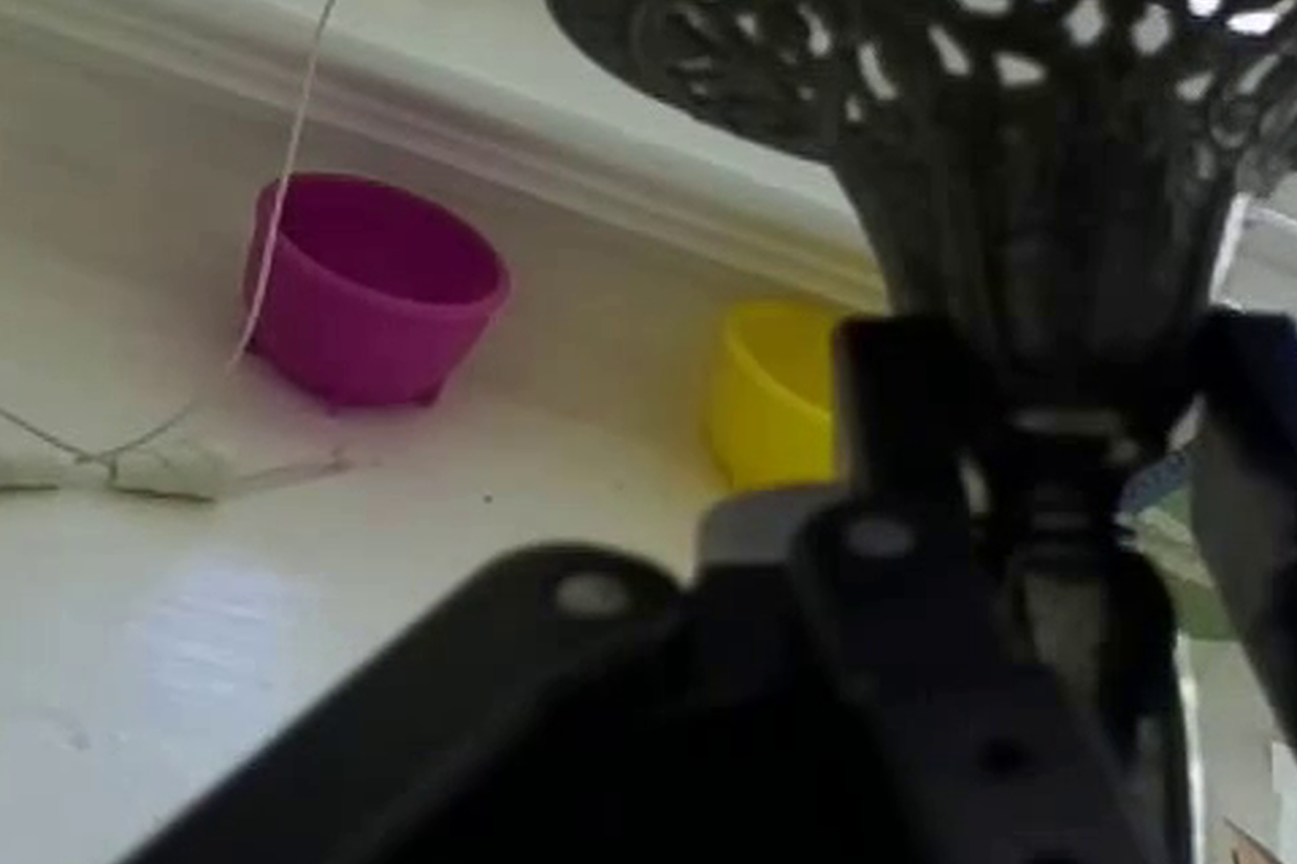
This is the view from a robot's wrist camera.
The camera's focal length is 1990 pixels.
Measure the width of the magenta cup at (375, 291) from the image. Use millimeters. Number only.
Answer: 59
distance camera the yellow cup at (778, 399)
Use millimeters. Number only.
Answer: 477
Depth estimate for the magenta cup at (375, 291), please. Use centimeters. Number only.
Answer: 47.5
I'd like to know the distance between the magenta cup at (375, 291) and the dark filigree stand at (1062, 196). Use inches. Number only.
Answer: 13.6
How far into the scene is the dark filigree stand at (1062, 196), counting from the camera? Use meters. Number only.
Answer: 0.148
